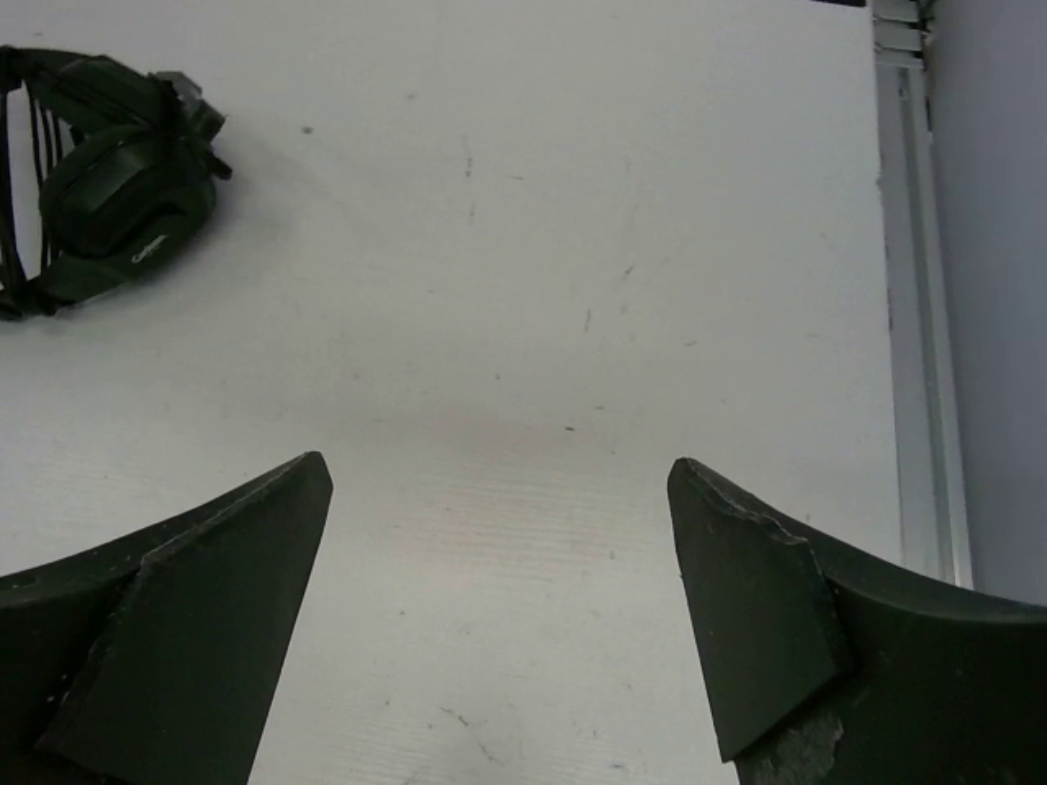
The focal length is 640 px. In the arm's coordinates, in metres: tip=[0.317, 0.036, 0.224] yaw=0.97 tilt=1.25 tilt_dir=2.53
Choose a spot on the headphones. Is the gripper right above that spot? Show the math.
Headphones: at (102, 172)
Spot straight below the gripper: (502, 569)
Gap right in the image ≈ -0.211 m
Gap up in the image ≈ 0.190 m
Image right, in the arm's axes = (cos(yaw), sin(yaw)) = (cos(0.97), sin(0.97)) = (0.565, 0.825)
Image up, in the arm's axes = (-sin(yaw), cos(yaw)) = (-0.825, 0.565)
Move = gap right × image right + gap up × image up = -0.211 × (0.565, 0.825) + 0.190 × (-0.825, 0.565) = (-0.276, -0.067) m
New position = tip + move = (0.317, 0.036) + (-0.276, -0.067) = (0.041, -0.031) m
Distance to move = √((-0.276)² + (-0.067)²) = 0.284 m
Lined up (within 0.02 m)? 0.284 ≥ 0.02, so no
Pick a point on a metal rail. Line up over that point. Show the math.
Metal rail: at (916, 311)
Spot straight below the gripper: (502, 569)
Gap right in the image ≈ 0.267 m
Gap up in the image ≈ 0.167 m
Image right, in the arm's axes = (cos(yaw), sin(yaw)) = (cos(0.97), sin(0.97)) = (0.565, 0.825)
Image up, in the arm's axes = (-sin(yaw), cos(yaw)) = (-0.825, 0.565)
Move = gap right × image right + gap up × image up = 0.267 × (0.565, 0.825) + 0.167 × (-0.825, 0.565) = (0.013, 0.315) m
New position = tip + move = (0.317, 0.036) + (0.013, 0.315) = (0.330, 0.351) m
Distance to move = √(0.013² + 0.315²) = 0.315 m
Lined up already (within 0.02 m)? 0.315 ≥ 0.02, so no
